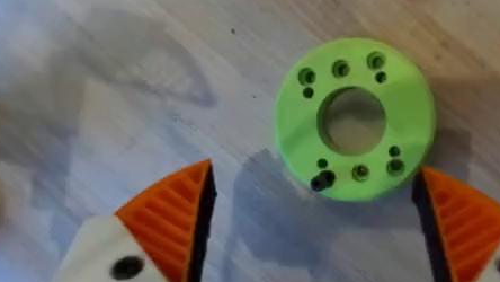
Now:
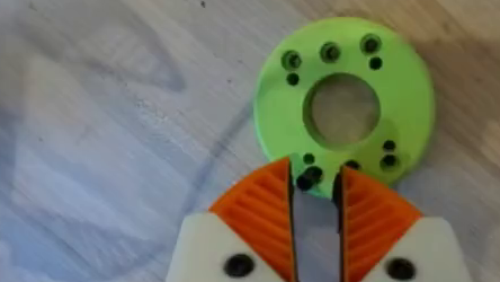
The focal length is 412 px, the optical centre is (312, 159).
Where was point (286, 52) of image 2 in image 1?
[302, 69]
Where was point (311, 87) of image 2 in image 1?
[324, 99]
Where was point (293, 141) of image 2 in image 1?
[307, 148]
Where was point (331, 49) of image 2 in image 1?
[343, 66]
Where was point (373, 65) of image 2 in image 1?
[378, 79]
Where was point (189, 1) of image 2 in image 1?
[221, 29]
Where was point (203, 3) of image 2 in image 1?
[233, 31]
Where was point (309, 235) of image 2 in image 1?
[324, 236]
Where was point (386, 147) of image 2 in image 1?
[392, 152]
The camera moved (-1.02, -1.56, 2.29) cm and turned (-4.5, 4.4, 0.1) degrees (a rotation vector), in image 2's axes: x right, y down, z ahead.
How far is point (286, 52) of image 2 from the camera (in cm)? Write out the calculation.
Match in image 1: (302, 69)
Lens distortion: small
Without the rotation = (302, 69) rotated by (4.5, -4.4, -0.1) degrees = (269, 34)
Shift in y = 34 - 52 = -18 px
Pixels from centre = 34 - 159 = -125 px
Depth = (focal length · move down - pixels from centre · move ahead) / shift = (412 · (-1.56) - (-125) · 2.29) / (-18) = (-642.72 - (-286.25)) / (-18) = -356.47 / (-18) = 19.8 cm
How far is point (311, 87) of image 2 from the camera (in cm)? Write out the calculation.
Match in image 1: (324, 99)
Lens distortion: small
Without the rotation = (324, 99) rotated by (4.5, -4.4, -0.1) degrees = (292, 65)
Shift in y = 65 - 87 = -22 px
Pixels from centre = 65 - 159 = -94 px
Depth = (focal length · move down - pixels from centre · move ahead) / shift = (412 · (-1.56) - (-94) · 2.29) / (-22) = (-642.72 - (-215.26)) / (-22) = -427.46 / (-22) = 19.4 cm
